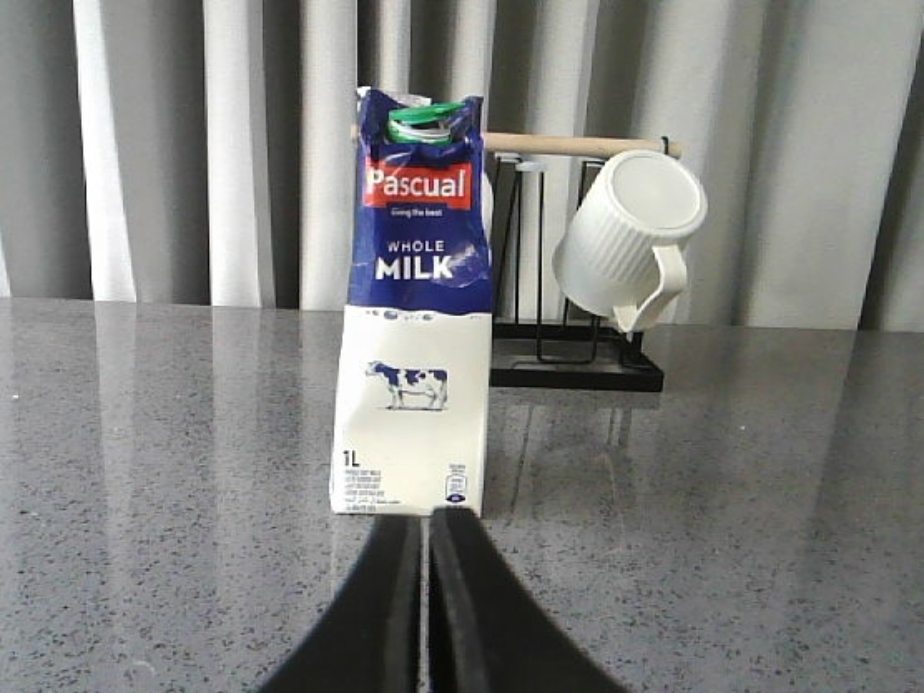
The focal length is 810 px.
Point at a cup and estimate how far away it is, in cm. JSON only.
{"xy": [617, 258], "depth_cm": 54.9}
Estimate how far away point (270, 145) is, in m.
0.729
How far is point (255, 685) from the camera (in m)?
0.287
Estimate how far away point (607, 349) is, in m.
0.679
